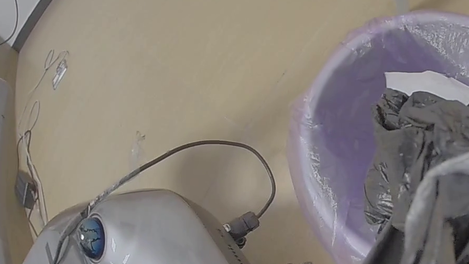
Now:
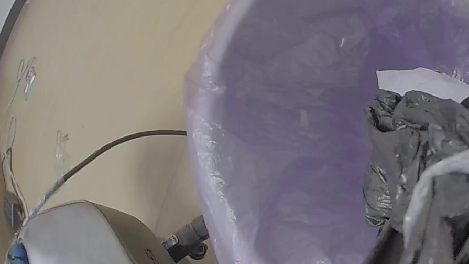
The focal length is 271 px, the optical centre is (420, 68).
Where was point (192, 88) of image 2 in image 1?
[292, 119]
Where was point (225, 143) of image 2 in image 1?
[315, 154]
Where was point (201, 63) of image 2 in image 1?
[298, 104]
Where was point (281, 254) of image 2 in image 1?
[347, 217]
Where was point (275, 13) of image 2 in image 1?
[344, 76]
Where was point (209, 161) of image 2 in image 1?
[305, 164]
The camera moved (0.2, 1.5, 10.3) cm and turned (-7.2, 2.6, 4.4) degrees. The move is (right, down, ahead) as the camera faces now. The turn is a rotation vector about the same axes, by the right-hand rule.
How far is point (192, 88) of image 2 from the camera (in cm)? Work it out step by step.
In image 1: (292, 119)
Lens distortion: too large to triangulate
Estimated depth: about 11.8 cm
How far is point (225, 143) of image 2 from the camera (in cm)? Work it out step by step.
In image 1: (315, 154)
Lens distortion: too large to triangulate
Estimated depth: about 11.1 cm
